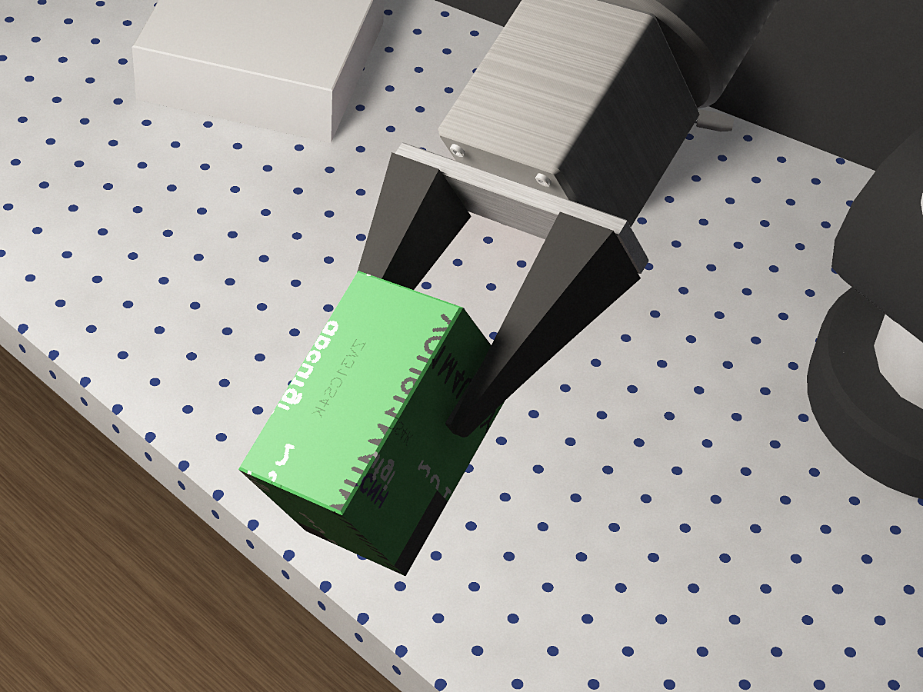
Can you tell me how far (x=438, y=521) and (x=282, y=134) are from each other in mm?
273

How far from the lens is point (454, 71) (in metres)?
1.099

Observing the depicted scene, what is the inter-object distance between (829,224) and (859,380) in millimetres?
146

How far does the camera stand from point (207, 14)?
105.5 cm

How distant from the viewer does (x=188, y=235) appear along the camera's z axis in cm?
99.9

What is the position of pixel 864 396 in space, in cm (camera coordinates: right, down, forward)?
(19.4, 2.4, 91.3)

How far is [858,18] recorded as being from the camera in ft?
3.299

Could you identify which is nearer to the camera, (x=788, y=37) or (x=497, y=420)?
(x=497, y=420)

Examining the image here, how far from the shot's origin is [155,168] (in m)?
1.030

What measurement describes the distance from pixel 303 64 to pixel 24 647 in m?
0.765

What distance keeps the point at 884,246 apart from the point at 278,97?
0.352 m

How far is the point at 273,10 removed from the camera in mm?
1062

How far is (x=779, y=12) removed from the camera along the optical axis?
3.369ft

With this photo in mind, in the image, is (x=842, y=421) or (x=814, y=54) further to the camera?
(x=814, y=54)

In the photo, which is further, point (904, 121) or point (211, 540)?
point (211, 540)

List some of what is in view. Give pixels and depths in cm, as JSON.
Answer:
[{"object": "box", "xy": [374, 423], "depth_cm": 55.8}]

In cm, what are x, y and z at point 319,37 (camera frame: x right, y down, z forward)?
(-7.9, -17.1, 104.9)

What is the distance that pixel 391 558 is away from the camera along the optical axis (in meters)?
0.577
